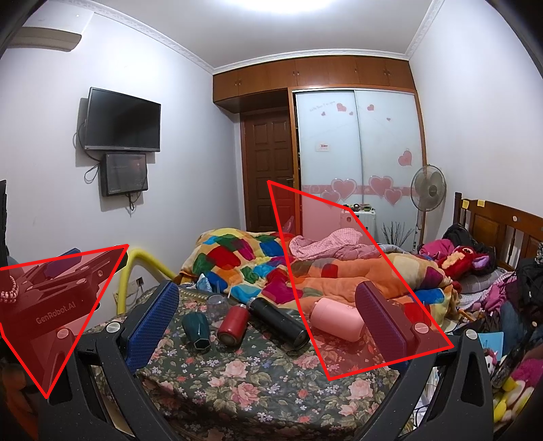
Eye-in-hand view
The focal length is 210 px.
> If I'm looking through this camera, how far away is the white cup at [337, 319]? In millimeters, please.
439
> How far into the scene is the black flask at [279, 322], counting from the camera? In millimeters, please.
471
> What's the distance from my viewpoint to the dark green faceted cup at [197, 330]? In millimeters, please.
455
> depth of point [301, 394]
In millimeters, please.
310
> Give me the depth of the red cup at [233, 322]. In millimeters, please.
485
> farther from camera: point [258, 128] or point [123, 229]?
point [258, 128]
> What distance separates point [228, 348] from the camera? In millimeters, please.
458
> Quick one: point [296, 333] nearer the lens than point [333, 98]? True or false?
true
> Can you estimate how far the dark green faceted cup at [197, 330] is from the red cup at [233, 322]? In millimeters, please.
97
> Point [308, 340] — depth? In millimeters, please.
453
